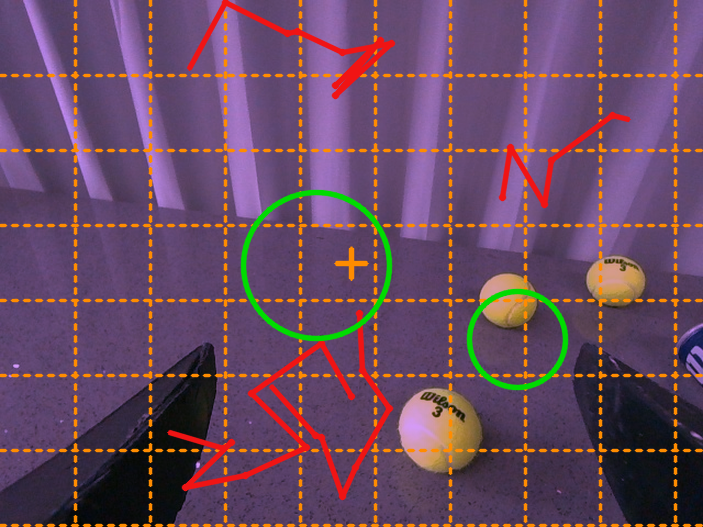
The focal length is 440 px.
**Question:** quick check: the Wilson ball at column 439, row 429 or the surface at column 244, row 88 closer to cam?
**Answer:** the Wilson ball at column 439, row 429

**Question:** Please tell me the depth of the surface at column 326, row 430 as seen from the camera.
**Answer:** 40.6 cm

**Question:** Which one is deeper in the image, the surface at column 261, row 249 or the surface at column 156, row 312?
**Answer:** the surface at column 261, row 249

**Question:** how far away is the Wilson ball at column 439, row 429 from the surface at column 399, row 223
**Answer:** 44.2 cm

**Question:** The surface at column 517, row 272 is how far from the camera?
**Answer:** 66.6 cm

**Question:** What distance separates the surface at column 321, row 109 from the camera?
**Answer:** 66.4 cm

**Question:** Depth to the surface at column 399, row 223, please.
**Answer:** 74.2 cm

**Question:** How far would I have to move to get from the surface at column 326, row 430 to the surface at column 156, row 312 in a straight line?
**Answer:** 28.2 cm

